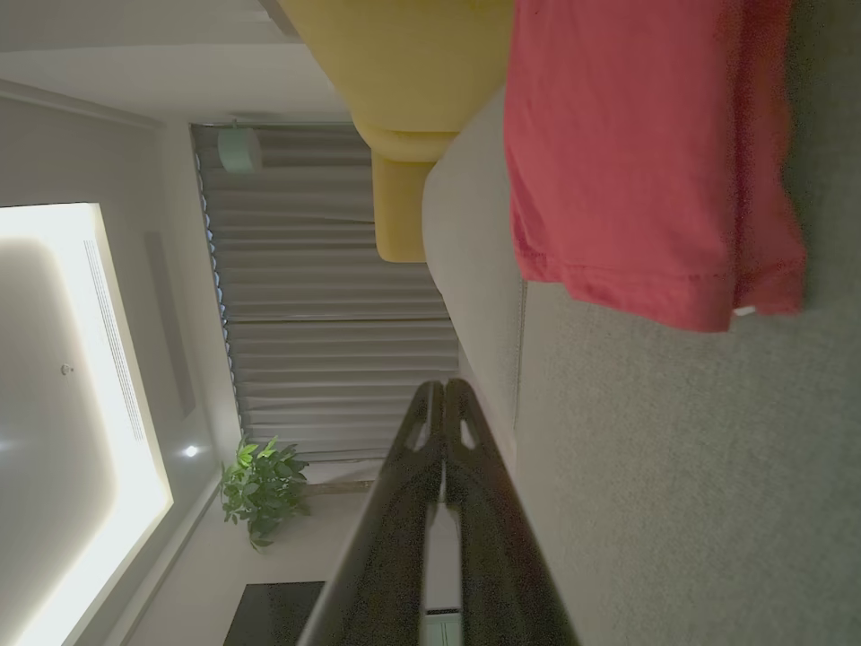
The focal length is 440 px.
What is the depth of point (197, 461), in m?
3.917
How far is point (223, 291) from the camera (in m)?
3.667
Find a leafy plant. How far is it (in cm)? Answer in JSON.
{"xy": [262, 478], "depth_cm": 337.6}
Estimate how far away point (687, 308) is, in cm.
13.2
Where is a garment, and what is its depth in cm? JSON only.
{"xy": [648, 110], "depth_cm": 13.1}
